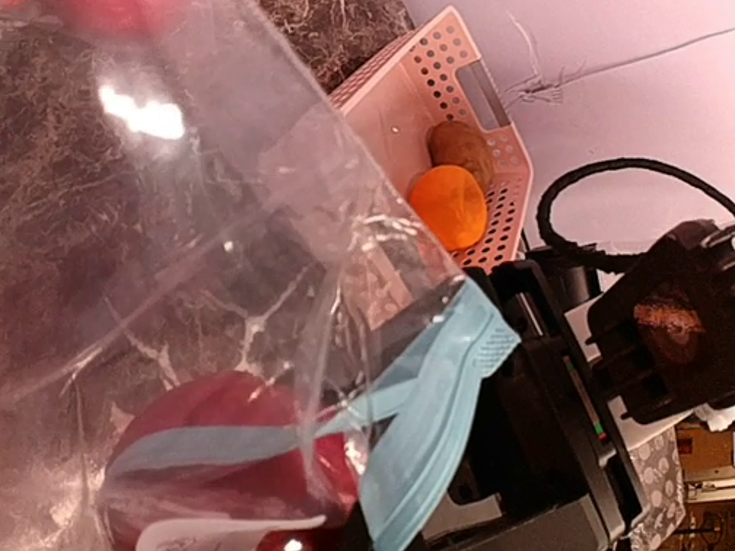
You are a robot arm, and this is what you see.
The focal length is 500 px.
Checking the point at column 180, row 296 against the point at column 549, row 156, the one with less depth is the point at column 180, row 296.
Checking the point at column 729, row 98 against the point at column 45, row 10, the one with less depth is the point at column 45, row 10.
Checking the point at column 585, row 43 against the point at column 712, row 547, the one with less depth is the point at column 585, row 43.
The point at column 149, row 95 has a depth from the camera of ten inches.
